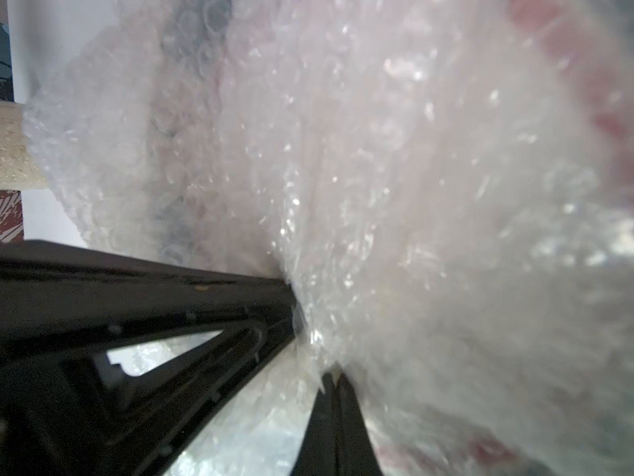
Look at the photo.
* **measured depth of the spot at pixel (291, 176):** 8 cm
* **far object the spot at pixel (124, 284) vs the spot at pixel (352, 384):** The spot at pixel (352, 384)
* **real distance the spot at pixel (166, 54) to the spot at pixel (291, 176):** 8 cm
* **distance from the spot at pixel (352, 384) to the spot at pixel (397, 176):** 7 cm
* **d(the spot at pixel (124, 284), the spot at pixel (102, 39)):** 14 cm
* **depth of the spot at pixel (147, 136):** 12 cm
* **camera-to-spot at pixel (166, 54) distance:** 11 cm
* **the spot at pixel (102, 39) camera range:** 14 cm
